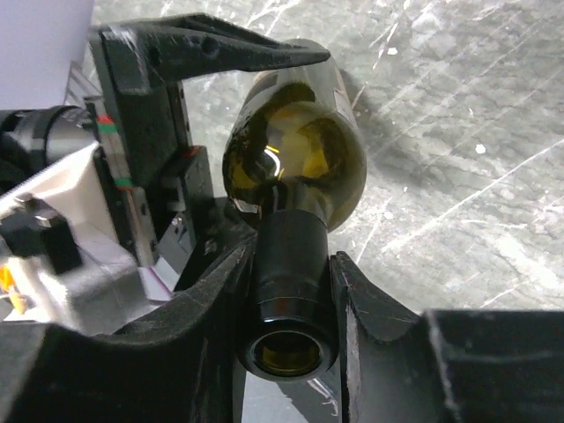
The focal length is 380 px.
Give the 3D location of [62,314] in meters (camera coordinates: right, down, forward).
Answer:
(-0.066, 0.031, 0.120)

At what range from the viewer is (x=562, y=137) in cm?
24.7

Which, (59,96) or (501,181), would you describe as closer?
(501,181)

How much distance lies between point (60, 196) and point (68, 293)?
4.9 centimetres

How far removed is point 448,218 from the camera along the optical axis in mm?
304

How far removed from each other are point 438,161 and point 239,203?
0.19 metres

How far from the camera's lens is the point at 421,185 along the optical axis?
1.035ft

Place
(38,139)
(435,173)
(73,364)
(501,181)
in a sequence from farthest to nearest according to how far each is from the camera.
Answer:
1. (435,173)
2. (501,181)
3. (38,139)
4. (73,364)

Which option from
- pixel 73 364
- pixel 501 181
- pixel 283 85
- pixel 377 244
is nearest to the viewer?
pixel 73 364

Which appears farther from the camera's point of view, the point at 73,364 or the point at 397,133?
the point at 397,133

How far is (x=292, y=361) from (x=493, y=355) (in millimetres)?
100

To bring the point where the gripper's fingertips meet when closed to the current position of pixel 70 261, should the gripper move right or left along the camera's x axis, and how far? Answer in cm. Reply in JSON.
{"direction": "left", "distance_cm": 7.1}

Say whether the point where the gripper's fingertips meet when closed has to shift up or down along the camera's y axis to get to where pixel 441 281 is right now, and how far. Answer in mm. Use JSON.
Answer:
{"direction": "down", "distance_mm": 41}

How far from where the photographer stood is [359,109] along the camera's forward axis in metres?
0.34

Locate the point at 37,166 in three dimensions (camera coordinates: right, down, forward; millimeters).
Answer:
(-115, -21, 188)

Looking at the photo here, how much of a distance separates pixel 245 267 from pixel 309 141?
82 millimetres

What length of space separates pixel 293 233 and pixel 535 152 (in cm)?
21.9

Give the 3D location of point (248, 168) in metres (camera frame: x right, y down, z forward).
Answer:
(-0.016, -0.021, 0.190)

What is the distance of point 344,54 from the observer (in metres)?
0.35

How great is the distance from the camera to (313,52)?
0.20 metres

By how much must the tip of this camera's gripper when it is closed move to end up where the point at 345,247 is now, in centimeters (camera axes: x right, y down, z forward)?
(5.8, 1.7, 22.2)

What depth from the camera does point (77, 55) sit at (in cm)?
67.3

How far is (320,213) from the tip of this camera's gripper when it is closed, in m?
0.03

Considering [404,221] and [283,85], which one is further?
[404,221]

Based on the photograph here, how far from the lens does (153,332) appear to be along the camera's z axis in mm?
69

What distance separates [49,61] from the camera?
656 mm

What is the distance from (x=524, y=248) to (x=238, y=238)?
0.21 metres
